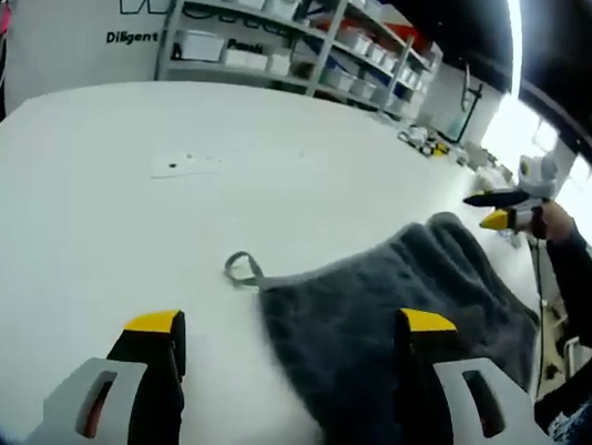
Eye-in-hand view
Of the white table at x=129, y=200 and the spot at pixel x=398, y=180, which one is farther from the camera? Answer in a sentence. The spot at pixel x=398, y=180 is deeper.
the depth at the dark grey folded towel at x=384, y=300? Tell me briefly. Maybe 7.4 inches.
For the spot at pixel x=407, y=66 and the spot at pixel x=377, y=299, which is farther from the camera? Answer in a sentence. The spot at pixel x=407, y=66 is deeper.
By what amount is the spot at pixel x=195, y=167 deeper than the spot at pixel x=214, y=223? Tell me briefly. Roughly 2.4 inches farther from the camera.
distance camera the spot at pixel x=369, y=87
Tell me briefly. Somewhere near 112.1 inches.
